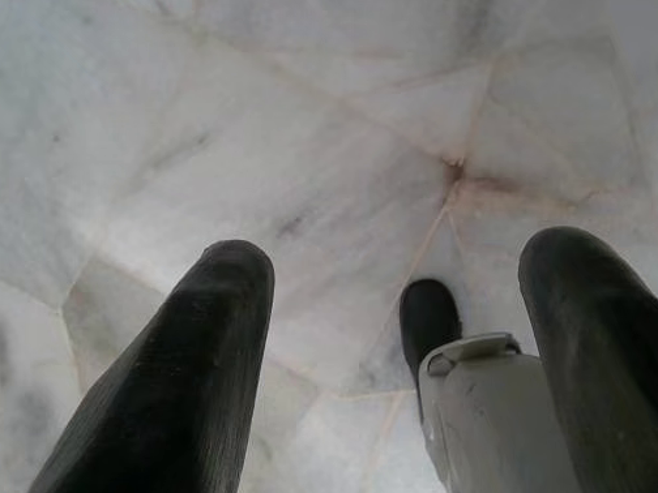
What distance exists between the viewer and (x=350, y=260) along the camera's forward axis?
652 mm

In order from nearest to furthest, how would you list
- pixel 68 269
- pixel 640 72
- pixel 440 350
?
pixel 440 350, pixel 640 72, pixel 68 269

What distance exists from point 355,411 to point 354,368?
0.173 feet

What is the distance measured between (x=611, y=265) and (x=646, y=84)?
0.651 m

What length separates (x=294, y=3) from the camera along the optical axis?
0.660 metres

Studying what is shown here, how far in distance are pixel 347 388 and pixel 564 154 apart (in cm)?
38.6

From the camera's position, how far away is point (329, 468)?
0.656m

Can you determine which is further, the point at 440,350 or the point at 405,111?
the point at 405,111

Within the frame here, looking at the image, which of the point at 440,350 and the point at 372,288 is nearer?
the point at 440,350

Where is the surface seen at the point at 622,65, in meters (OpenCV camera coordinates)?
(0.351, -0.217, 0.610)

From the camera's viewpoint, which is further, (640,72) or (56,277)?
(56,277)

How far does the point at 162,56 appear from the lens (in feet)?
2.248

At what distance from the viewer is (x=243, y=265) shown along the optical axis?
0.294ft

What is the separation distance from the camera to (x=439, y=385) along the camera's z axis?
0.293m

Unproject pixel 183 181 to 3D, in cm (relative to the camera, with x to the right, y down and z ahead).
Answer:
(-18.4, -8.2, 68.2)

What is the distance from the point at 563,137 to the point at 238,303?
63.2 cm

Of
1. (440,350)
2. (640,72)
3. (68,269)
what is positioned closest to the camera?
(440,350)

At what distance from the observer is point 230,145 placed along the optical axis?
0.673m

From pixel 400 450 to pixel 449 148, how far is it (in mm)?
373

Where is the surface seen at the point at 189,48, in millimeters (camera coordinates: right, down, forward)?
(-176, -251, 680)

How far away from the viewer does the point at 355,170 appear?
651mm

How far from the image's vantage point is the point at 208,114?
67.7cm

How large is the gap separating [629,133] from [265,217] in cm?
45.3
